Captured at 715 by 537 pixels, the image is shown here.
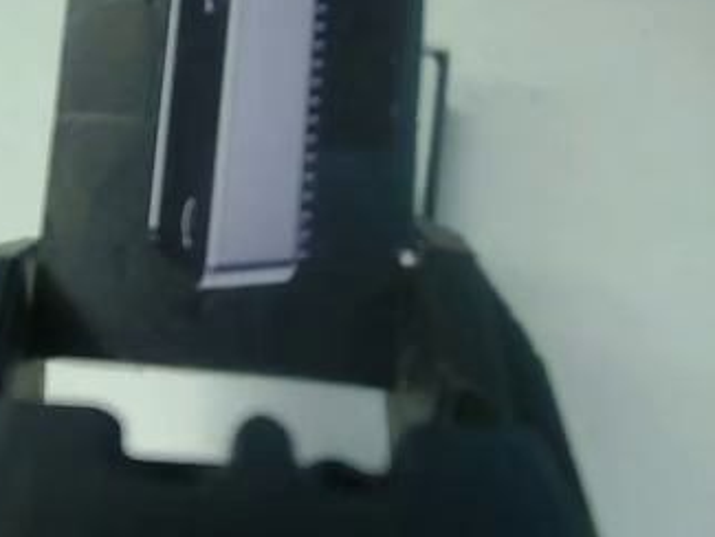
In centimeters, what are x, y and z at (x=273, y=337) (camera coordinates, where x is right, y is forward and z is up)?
(-1.3, 9.9, -1.1)

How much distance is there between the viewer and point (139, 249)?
9.9cm

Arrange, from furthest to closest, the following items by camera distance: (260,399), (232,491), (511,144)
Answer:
(511,144)
(260,399)
(232,491)

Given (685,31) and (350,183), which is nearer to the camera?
(350,183)

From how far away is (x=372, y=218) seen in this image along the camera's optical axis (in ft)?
0.35

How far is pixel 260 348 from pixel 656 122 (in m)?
0.22

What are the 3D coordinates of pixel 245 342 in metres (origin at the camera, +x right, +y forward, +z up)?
(-0.017, 0.098, -0.011)

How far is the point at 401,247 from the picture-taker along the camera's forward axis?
0.350ft

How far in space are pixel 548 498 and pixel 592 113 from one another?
0.24 meters

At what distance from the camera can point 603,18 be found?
302mm

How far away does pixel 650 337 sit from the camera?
0.721 feet

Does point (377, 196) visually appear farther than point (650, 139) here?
No

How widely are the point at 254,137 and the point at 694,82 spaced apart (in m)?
0.23

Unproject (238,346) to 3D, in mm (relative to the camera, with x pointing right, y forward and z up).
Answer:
(-18, 98, -12)

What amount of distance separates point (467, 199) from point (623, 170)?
0.06 m

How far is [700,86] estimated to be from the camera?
0.28 m

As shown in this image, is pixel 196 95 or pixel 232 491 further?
pixel 196 95

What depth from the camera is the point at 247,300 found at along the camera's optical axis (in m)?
0.10

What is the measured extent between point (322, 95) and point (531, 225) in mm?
147

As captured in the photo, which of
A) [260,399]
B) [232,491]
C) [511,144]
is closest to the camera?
[232,491]

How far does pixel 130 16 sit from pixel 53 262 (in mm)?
44

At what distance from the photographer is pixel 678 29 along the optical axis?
0.983 ft

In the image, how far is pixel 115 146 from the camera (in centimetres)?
10.2
